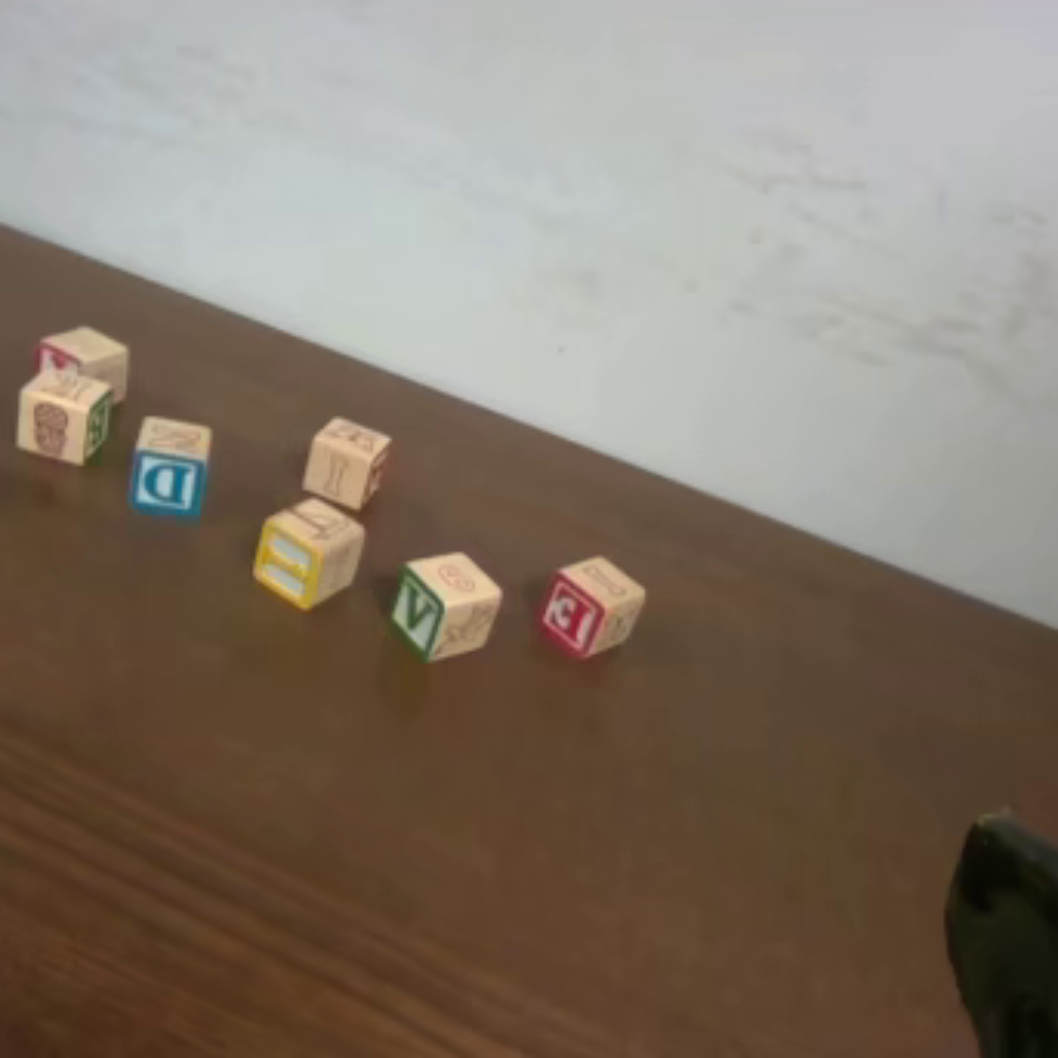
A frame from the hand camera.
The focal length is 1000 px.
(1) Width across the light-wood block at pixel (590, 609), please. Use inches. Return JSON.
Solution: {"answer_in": 1.5}
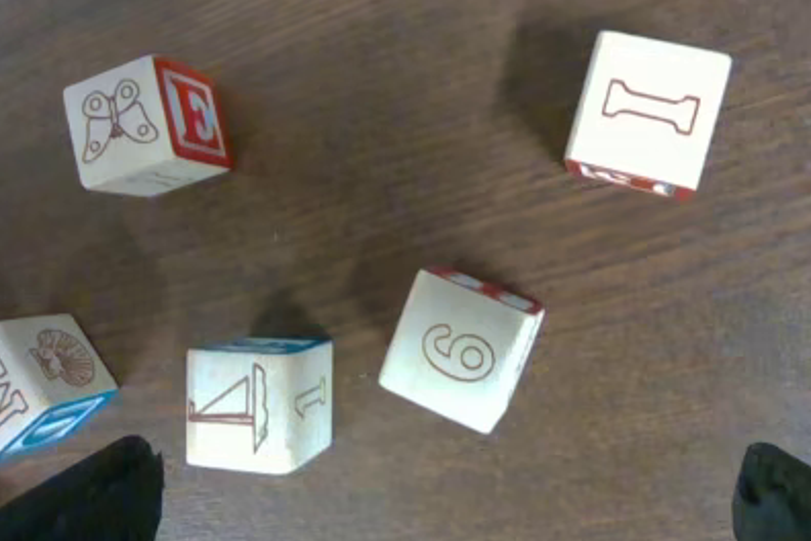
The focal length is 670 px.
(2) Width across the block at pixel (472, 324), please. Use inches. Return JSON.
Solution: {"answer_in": 1.2}
